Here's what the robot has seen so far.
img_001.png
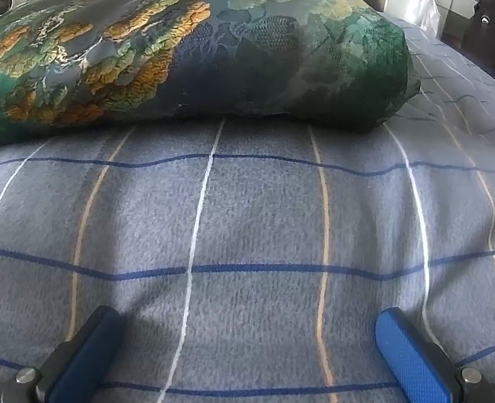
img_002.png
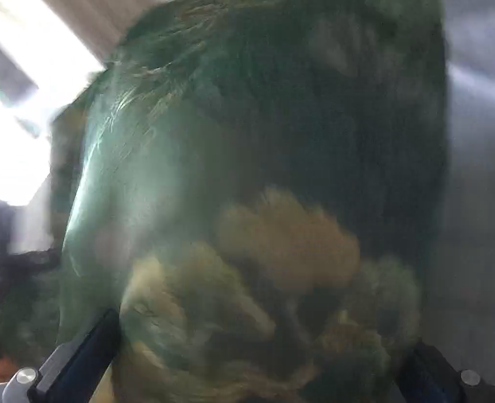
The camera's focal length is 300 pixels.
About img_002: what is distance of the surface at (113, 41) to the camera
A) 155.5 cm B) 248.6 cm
A
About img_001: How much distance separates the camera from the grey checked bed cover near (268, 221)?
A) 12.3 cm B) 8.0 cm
A
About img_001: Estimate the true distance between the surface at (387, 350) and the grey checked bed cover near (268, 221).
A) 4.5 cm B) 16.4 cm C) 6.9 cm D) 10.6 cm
C
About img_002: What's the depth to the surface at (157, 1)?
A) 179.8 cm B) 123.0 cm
A
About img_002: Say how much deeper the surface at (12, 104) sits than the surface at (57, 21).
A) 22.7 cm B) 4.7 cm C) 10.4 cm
A
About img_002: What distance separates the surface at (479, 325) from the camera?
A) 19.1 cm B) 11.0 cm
B
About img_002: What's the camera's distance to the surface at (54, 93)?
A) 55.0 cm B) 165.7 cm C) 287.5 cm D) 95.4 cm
B
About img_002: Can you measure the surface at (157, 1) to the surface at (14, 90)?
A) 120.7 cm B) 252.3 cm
A
